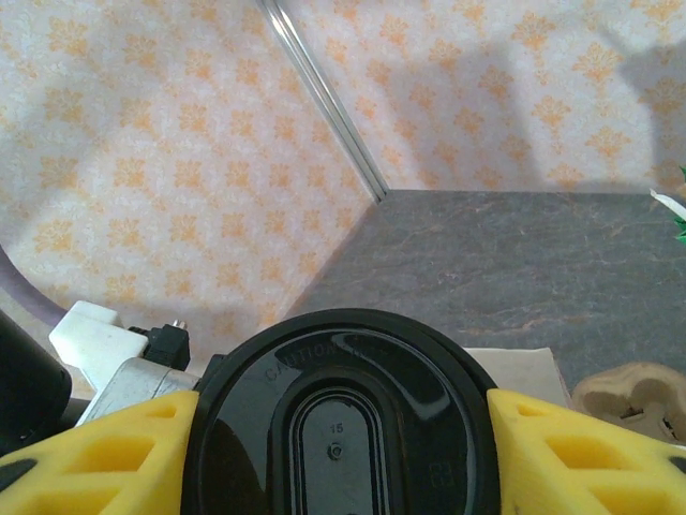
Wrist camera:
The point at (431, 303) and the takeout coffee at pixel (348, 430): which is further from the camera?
The point at (431, 303), I'd say.

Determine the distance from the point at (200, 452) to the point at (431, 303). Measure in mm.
It's about 641 millimetres.

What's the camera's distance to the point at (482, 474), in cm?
It's 8.2 centimetres away.

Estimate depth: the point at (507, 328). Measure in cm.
Approximately 59.8 centimetres.

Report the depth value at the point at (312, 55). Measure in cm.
Its depth is about 82.7 centimetres.

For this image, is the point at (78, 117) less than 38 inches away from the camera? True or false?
True

